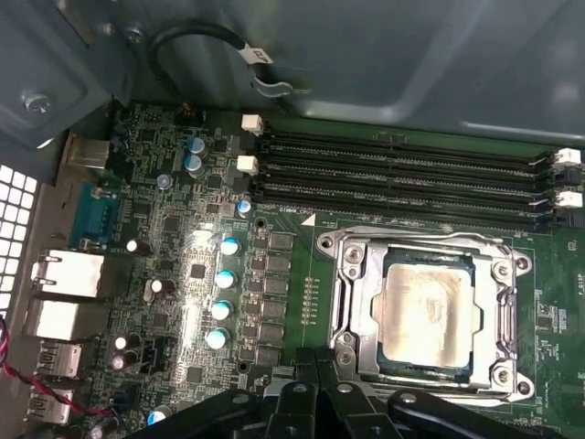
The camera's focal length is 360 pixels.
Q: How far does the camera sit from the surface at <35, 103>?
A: 111 millimeters.
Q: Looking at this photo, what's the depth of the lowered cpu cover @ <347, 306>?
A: 164 millimeters.
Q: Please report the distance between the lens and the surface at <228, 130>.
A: 183 millimeters.
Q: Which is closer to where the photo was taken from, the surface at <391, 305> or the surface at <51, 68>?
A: The surface at <51, 68>.
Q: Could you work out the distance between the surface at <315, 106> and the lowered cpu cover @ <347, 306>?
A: 99 millimeters.
